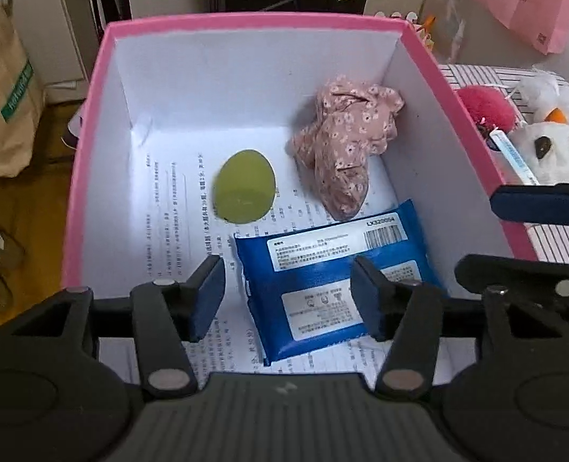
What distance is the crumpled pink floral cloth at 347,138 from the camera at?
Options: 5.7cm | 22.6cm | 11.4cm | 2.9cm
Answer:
22.6cm
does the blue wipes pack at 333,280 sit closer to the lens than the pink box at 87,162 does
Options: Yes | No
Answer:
No
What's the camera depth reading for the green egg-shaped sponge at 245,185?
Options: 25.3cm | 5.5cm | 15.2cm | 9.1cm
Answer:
25.3cm
